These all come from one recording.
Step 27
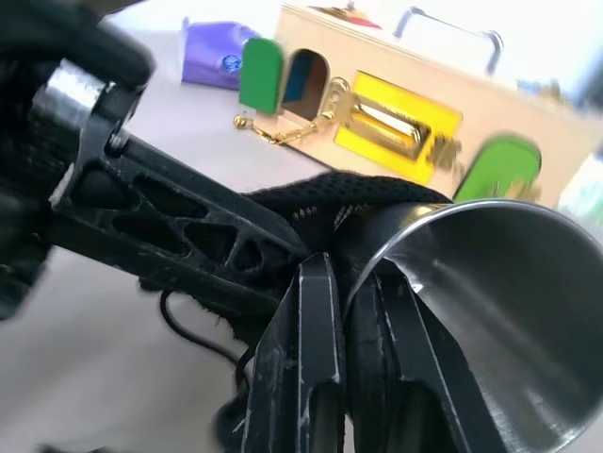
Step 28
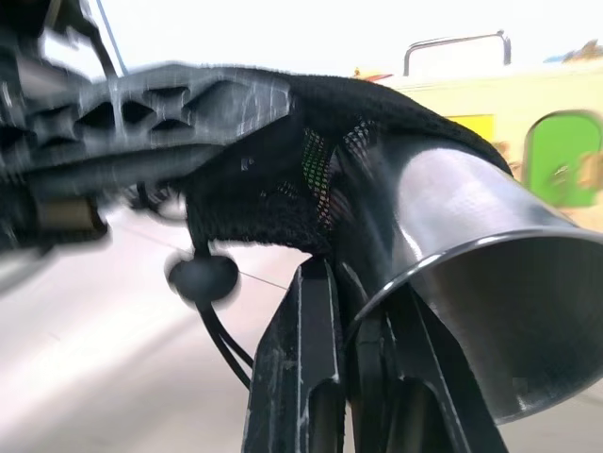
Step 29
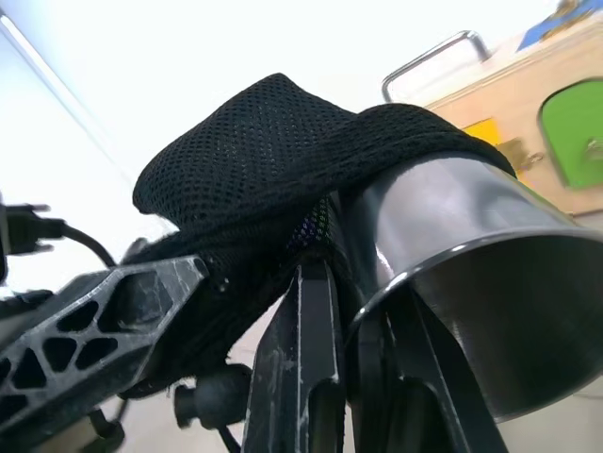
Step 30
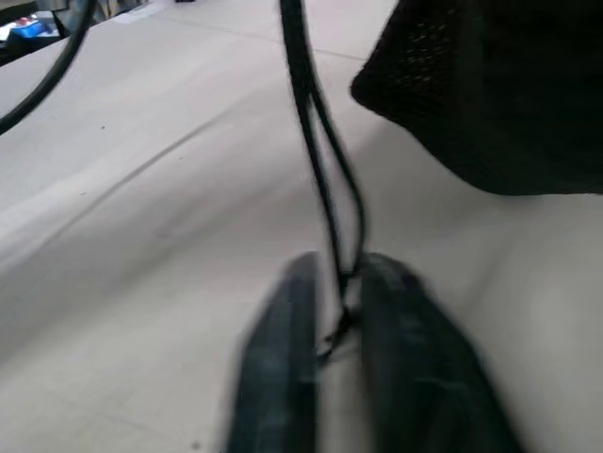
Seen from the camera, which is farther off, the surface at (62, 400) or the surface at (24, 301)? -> The surface at (24, 301) is more distant.
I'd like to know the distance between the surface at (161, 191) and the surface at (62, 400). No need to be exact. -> Roughly 4 inches in a straight line.
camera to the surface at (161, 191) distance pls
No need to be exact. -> Around 7 inches.
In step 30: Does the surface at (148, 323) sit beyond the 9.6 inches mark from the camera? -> no
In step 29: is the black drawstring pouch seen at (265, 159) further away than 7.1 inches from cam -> no
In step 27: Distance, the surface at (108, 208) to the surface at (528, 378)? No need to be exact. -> Around 4 inches, point to point.
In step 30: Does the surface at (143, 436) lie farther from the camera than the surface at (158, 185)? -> no
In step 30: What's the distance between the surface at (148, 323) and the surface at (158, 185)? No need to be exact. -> I'd say 3 inches.
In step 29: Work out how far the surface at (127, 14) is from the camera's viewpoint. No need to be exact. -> Close to 32 inches.
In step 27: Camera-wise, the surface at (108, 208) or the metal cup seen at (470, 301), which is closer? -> The surface at (108, 208), it seems.
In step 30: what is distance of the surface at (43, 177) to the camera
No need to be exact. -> 8 inches from the camera.
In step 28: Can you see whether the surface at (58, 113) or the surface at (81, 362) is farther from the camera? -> I'd go with the surface at (81, 362).
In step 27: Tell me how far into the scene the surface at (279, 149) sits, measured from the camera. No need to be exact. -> Somewhere near 15 inches.
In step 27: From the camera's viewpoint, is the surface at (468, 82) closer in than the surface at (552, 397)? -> no
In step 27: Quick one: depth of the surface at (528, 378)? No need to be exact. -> Looks like 4 inches.
